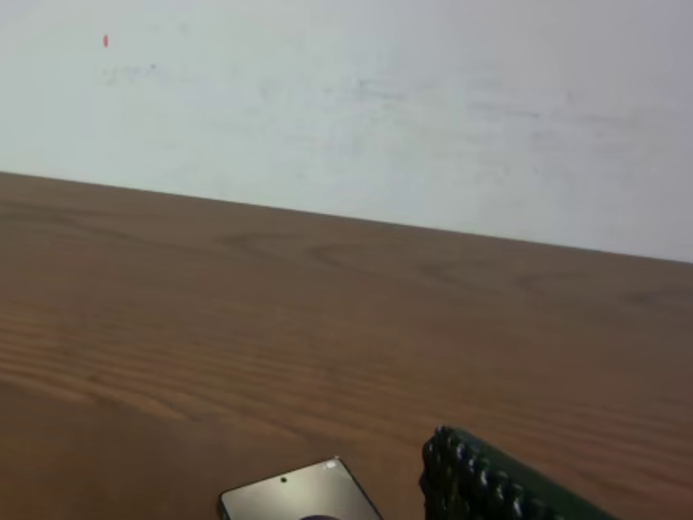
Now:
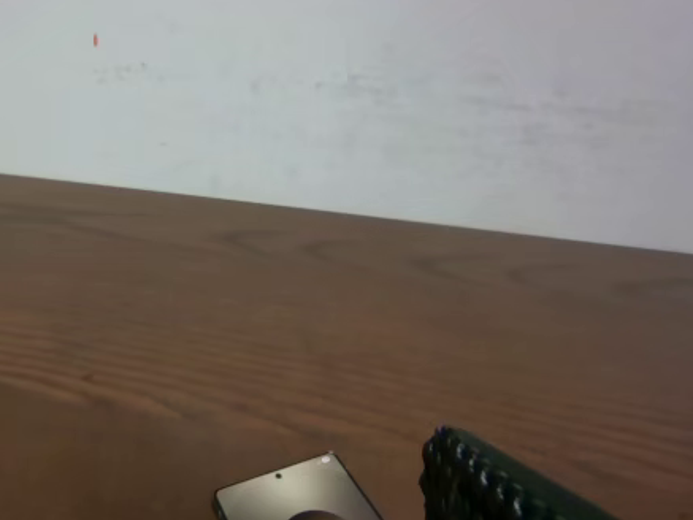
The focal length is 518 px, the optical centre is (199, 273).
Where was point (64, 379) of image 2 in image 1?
[70, 379]
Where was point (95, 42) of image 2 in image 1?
[106, 43]
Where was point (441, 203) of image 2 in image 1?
[448, 210]
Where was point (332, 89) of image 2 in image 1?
[340, 94]
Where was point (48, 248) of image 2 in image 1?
[55, 248]
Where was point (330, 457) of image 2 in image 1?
[336, 462]
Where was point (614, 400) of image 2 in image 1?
[620, 410]
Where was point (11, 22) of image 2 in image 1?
[22, 23]
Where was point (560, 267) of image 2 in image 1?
[567, 275]
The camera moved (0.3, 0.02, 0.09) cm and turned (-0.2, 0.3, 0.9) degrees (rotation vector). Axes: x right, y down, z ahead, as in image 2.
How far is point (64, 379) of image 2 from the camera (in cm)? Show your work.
Match in image 1: (70, 379)
Lens distortion: small
Corrected for the turn = (70, 379) rotated by (0.2, -0.3, -0.9) degrees = (69, 379)
Parallax in x = 69 − 64 = 5 px, too small to triangulate
Depth by eye ≈ 34.8 cm
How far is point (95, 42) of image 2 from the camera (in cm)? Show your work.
Match in image 1: (106, 43)
Lens distortion: small
Corrected for the turn = (106, 43) rotated by (0.2, -0.3, -0.9) degrees = (99, 42)
Parallax in x = 99 − 95 = 4 px, too small to triangulate
Depth by eye ≈ 55.2 cm
